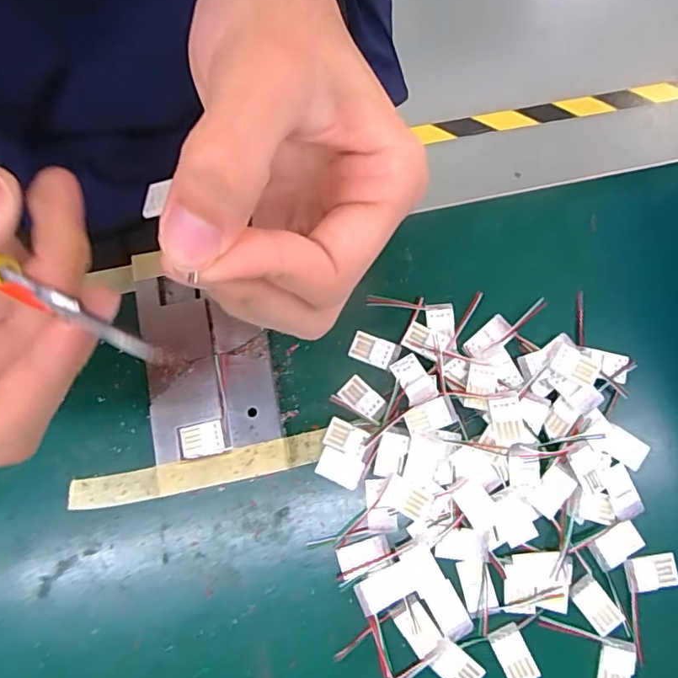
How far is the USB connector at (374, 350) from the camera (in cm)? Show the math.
Edges: (351, 342), (395, 359)
Physical size ≈ 1.9 cm
Size in the image = sqrt((395 - 351)^2 + (359 - 342)^2) = 47 px
Focal length ≈ 530 px
Depth = focal length * physical size / size in the image = 530 * 1.9 / 47 = 21.4 cm
